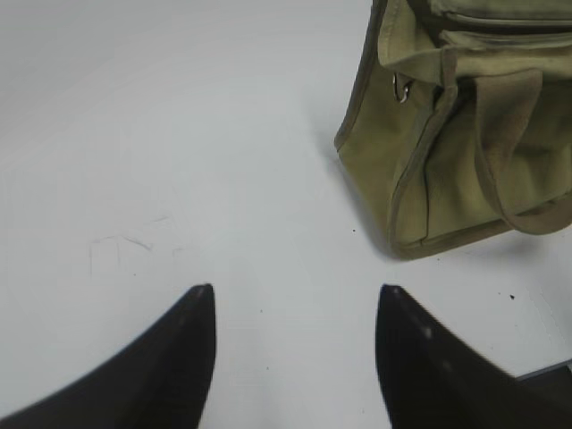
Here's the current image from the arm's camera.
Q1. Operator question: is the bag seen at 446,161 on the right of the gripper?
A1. yes

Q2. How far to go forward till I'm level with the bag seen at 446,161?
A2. approximately 7.3 in

